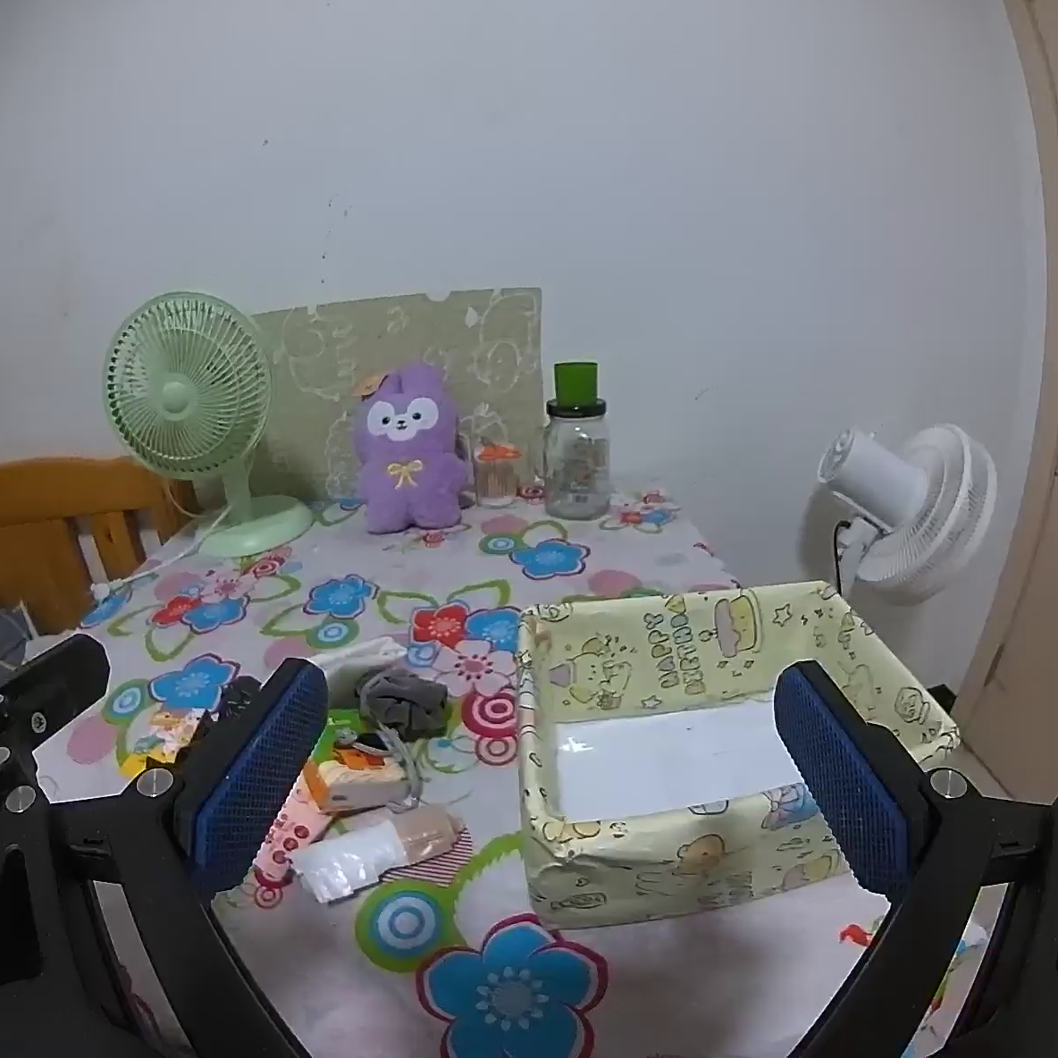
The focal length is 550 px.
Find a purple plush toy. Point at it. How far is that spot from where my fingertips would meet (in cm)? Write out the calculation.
Where the fingertips would meet: pixel (554, 660), depth: about 12.9 cm
Purple plush toy: pixel (412, 471), depth: about 63.9 cm
Forward = object depth - fingertip depth = 63.9 - 12.9 = 51.0 cm
Right of the fingertips: about -16.4 cm
Down from the fingertips: about -8.1 cm
Total distance = sqrt(forward^2 + right^2 + down^2) = sqrt(51.0^2 + (-16.4)^2 + (-8.1)^2) = 54.2 cm
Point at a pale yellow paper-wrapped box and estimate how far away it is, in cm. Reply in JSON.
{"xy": [625, 656], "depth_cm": 31.5}
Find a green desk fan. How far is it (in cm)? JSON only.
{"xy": [188, 370], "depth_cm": 47.7}
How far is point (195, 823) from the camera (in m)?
0.06
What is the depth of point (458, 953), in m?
0.19
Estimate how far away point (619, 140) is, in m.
0.64
